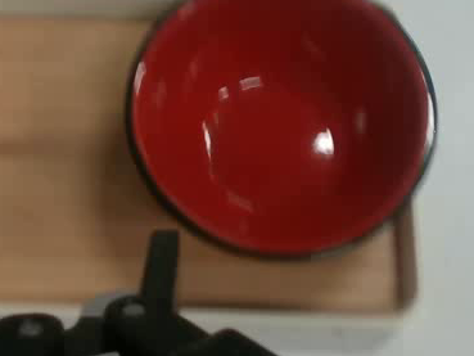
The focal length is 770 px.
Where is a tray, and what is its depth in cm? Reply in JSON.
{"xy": [0, 152], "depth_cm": 44.1}
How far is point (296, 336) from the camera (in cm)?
40.3
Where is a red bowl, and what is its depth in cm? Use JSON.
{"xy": [280, 111], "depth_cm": 44.2}
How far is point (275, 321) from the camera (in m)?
0.40
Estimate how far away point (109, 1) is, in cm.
47.2
